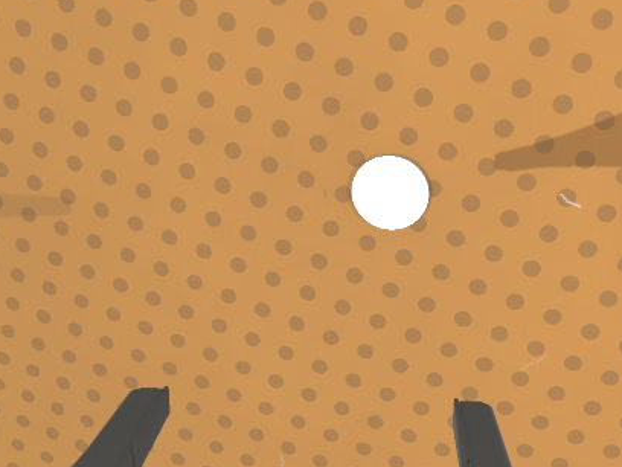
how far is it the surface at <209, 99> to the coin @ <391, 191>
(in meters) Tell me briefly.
The distance is about 0.065 meters.
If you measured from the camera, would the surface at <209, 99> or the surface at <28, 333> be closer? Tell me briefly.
The surface at <209, 99>.
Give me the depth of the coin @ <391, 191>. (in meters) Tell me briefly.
Looks like 0.228 meters.
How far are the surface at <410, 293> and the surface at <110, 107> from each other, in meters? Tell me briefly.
Straight line: 0.117 meters.
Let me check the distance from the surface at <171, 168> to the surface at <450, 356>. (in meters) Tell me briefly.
Best guess: 0.114 meters.
